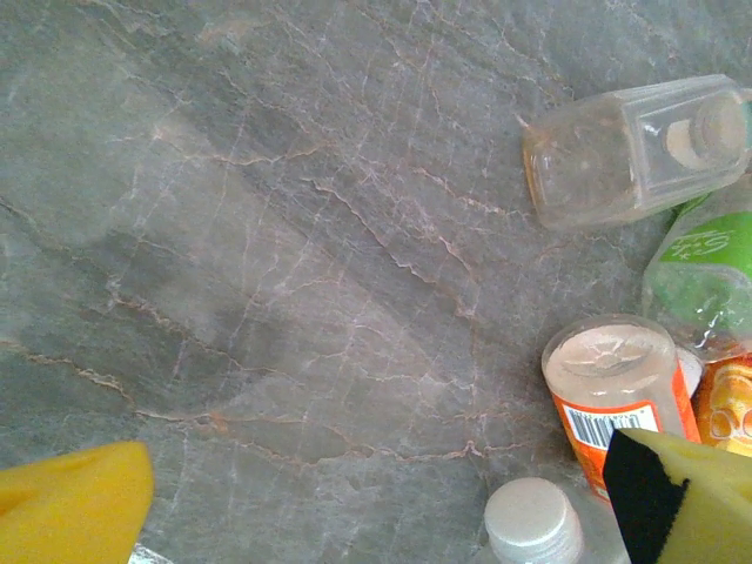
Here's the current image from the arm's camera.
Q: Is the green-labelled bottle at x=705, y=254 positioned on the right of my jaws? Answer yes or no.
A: yes
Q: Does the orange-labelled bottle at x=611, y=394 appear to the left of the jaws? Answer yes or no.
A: no
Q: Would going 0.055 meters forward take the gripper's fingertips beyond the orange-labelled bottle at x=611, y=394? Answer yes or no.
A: no
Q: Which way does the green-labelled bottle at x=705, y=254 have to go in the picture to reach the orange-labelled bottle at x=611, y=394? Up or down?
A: down
